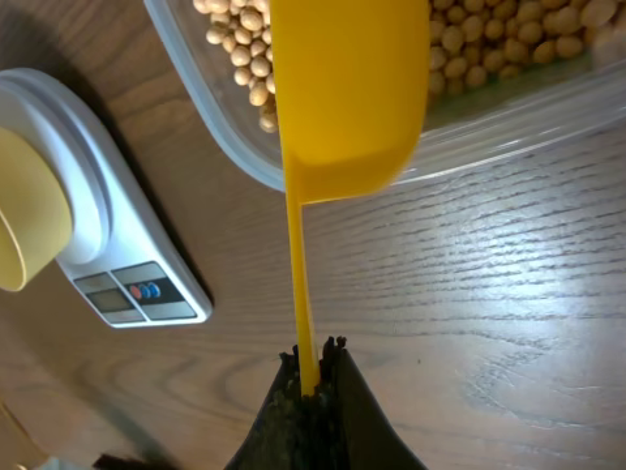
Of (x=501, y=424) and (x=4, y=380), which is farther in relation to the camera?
(x=4, y=380)

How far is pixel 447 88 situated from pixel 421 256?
0.10 m

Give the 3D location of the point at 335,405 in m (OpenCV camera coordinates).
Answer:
(0.004, 0.028, 0.069)

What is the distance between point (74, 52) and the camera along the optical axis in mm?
270

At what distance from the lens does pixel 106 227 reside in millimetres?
294

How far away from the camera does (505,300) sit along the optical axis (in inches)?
8.16

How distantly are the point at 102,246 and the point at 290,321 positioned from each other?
0.484 ft

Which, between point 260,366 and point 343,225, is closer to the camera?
point 343,225

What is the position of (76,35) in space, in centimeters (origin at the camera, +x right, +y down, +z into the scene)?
(-15.0, -12.6, 26.2)

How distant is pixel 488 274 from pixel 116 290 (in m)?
0.29

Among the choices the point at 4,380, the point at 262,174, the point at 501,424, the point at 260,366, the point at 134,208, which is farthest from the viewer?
the point at 4,380

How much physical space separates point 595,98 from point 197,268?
27.3 centimetres

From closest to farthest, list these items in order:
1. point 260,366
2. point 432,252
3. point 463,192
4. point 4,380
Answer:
point 463,192
point 432,252
point 260,366
point 4,380

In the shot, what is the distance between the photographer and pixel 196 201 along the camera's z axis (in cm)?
28.1

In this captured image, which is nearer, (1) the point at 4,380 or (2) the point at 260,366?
(2) the point at 260,366

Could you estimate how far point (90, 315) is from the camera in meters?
0.45

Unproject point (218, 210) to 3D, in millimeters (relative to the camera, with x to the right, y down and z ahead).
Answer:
(-62, -16, 275)

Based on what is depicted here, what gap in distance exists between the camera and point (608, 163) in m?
0.16

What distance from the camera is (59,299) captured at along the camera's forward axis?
0.47 metres

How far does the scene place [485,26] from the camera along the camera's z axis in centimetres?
12.7

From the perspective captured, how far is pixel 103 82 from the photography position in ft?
0.89

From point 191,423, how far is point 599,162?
1.462 feet

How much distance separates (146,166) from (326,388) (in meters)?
0.26
